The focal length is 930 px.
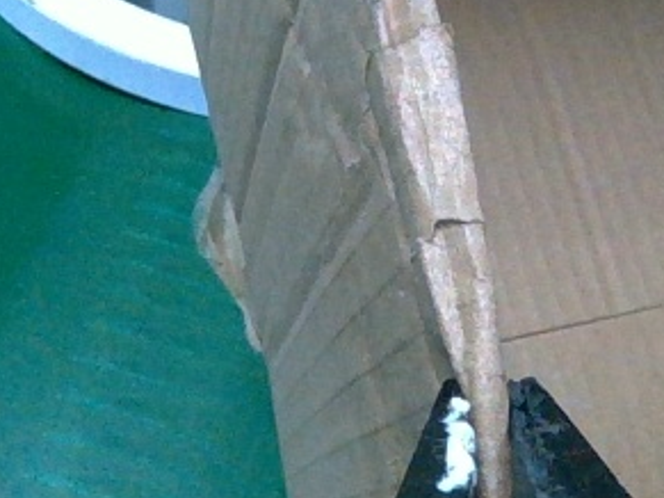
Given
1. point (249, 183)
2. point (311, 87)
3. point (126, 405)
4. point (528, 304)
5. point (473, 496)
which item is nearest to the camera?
point (473, 496)

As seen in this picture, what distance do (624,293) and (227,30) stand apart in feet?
0.55

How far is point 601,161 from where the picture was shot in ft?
1.02

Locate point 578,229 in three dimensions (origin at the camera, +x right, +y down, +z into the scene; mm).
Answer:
(82, -6, 303)

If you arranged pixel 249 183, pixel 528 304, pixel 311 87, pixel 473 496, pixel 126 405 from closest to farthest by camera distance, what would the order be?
1. pixel 473 496
2. pixel 311 87
3. pixel 249 183
4. pixel 528 304
5. pixel 126 405

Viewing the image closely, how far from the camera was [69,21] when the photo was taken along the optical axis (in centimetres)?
50.9

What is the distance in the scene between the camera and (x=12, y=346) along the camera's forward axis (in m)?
0.45

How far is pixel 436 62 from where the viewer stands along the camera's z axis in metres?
0.10

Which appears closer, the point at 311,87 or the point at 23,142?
the point at 311,87

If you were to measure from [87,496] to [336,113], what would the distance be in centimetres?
32.7

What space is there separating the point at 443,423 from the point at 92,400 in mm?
375

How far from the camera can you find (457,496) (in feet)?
0.26

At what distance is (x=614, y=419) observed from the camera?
0.933 feet

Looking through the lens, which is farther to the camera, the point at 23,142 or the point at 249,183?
the point at 23,142

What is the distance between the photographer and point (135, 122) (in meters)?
0.53

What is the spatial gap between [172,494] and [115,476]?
0.03 metres

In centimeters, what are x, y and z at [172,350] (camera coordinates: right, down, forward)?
(-7.5, 4.8, 45.2)

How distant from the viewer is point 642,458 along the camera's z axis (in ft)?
0.92

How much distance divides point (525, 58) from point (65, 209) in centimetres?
27.8

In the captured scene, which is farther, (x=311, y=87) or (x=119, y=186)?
(x=119, y=186)

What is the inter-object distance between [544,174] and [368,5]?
0.21 m

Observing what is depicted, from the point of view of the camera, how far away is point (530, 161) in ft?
1.01

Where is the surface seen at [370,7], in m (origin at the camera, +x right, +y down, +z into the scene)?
(0.005, -0.028, 0.107)
